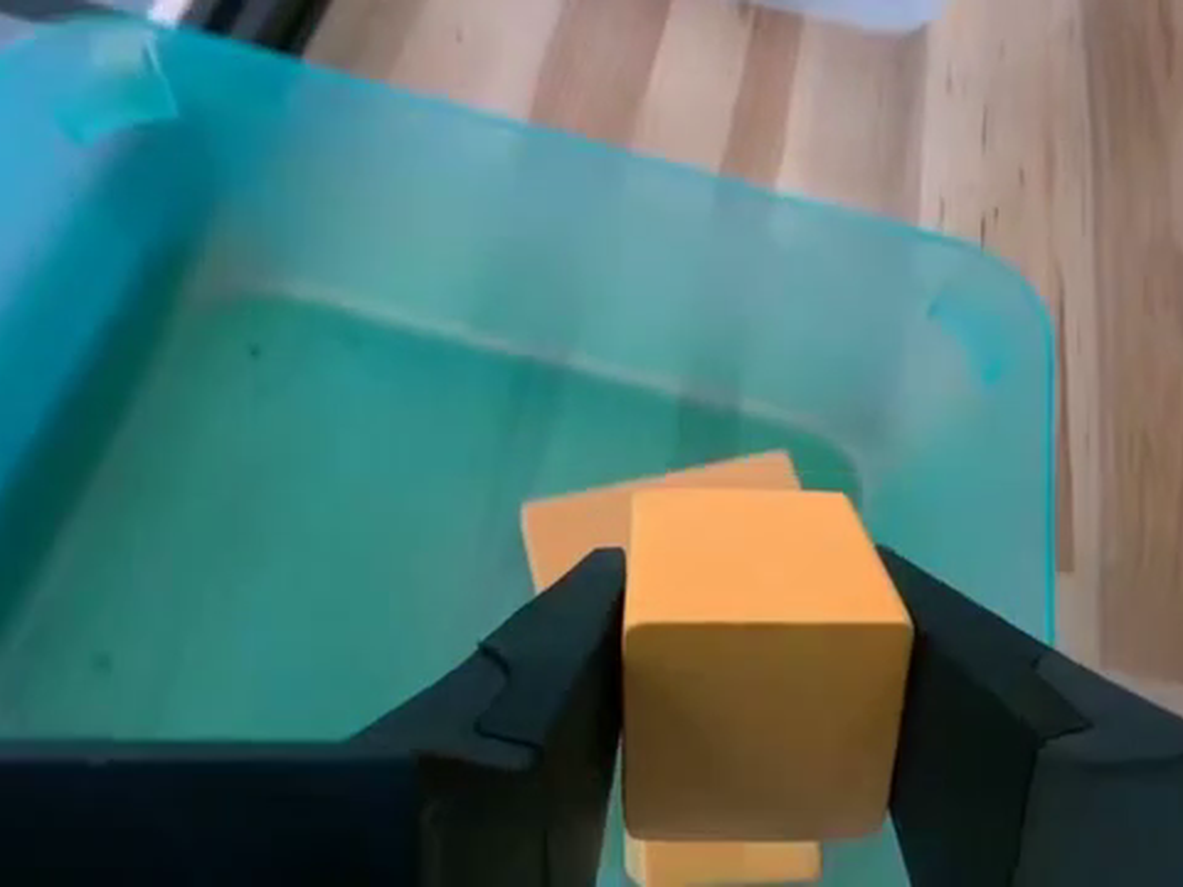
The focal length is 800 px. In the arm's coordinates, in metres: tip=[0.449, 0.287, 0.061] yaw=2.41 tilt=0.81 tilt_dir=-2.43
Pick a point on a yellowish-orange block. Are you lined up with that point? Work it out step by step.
Yellowish-orange block: pixel (767, 627)
Going straight down, the gripper lands at: (744, 590)
Gap right in the image ≈ -0.003 m
Gap up in the image ≈ -0.011 m
Image right, in the arm's axes = (cos(yaw), sin(yaw)) = (cos(2.41), sin(2.41)) = (-0.744, 0.668)
Image up, in the arm's axes = (-sin(yaw), cos(yaw)) = (-0.668, -0.744)
Move = gap right × image right + gap up × image up = -0.003 × (-0.744, 0.668) + (-0.011) × (-0.668, -0.744) = (0.010, 0.006) m
Target = tip + move = (0.449, 0.287) + (0.010, 0.006) = (0.459, 0.293) m
Distance to move = √(0.010² + 0.006²) = 0.012 m
Lined up (within 0.02 m)? 0.012 < 0.02, so yes
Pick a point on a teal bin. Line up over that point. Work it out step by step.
Teal bin: pixel (301, 311)
Going straight down, the gripper lands at: (744, 590)
Gap right in the image ≈ -0.091 m
Gap up in the image ≈ 0.082 m
Image right, in the arm's axes = (cos(yaw), sin(yaw)) = (cos(2.41), sin(2.41)) = (-0.744, 0.668)
Image up, in the arm's axes = (-sin(yaw), cos(yaw)) = (-0.668, -0.744)
Move = gap right × image right + gap up × image up = -0.091 × (-0.744, 0.668) + 0.082 × (-0.668, -0.744) = (0.013, -0.122) m
Target = tip + move = (0.449, 0.287) + (0.013, -0.122) = (0.462, 0.165) m
Distance to move = √(0.013² + (-0.122)²) = 0.123 m
Lined up to begin with (within 0.02 m)? 0.123 ≥ 0.02, so no
